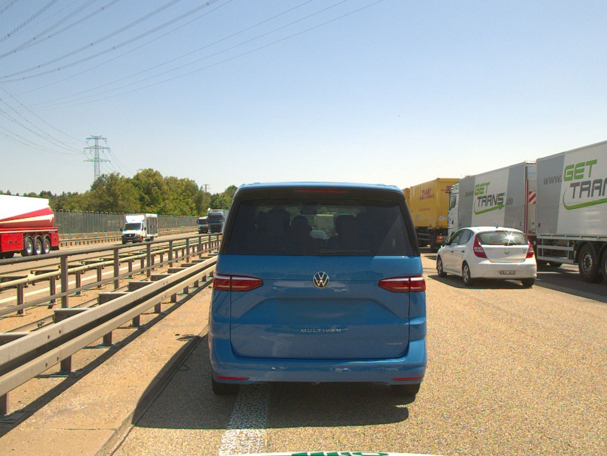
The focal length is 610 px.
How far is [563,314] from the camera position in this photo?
35.2ft

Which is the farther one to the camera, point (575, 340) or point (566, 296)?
point (566, 296)

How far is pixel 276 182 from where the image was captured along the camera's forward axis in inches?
219

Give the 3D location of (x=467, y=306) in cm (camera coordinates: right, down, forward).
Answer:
(312, 142, 1160)

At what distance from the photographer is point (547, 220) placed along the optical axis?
1955 cm

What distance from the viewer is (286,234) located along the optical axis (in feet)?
16.2

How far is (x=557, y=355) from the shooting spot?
7.36 meters

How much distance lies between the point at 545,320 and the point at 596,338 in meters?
1.47

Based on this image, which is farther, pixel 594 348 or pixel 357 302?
pixel 594 348

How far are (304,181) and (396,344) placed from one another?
1.57 meters

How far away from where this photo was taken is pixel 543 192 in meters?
19.9

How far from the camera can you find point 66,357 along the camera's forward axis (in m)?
4.84

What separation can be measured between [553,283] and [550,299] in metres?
3.71

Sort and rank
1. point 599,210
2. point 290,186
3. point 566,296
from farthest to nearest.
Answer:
point 599,210 → point 566,296 → point 290,186

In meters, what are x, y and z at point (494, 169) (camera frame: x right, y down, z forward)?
(7.65, -2.24, 24.45)

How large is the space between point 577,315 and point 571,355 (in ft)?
12.1

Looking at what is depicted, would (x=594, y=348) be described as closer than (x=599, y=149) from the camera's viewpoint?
Yes

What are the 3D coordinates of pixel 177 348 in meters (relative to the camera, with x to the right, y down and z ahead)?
(-1.47, 1.34, 7.16)

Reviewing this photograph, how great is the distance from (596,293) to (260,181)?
11575 millimetres

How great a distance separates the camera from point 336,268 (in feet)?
15.7

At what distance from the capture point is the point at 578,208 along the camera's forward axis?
57.1ft

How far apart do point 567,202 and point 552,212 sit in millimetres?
1097

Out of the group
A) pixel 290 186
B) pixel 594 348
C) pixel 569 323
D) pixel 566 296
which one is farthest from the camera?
pixel 566 296
